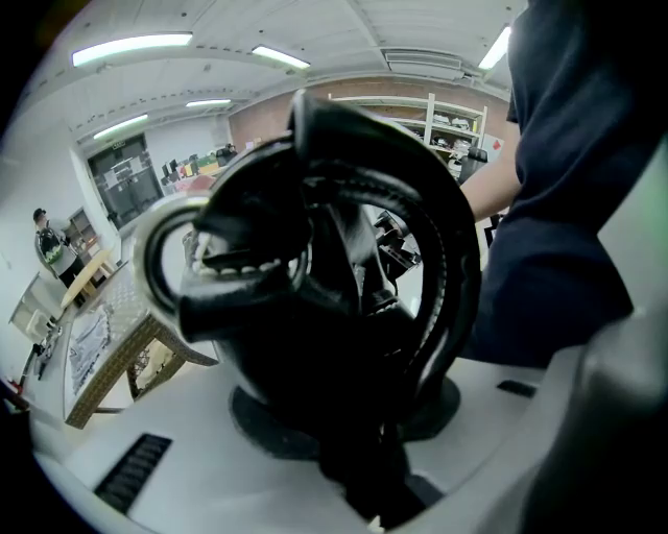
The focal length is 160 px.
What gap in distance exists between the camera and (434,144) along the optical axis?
2.20 meters

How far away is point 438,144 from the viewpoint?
217.0 centimetres

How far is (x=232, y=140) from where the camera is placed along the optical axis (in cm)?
382.2

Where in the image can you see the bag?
(312, 313)

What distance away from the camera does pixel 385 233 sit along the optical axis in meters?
0.30

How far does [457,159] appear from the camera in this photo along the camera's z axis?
2141 mm

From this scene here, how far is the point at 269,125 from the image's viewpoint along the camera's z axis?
3.33 meters
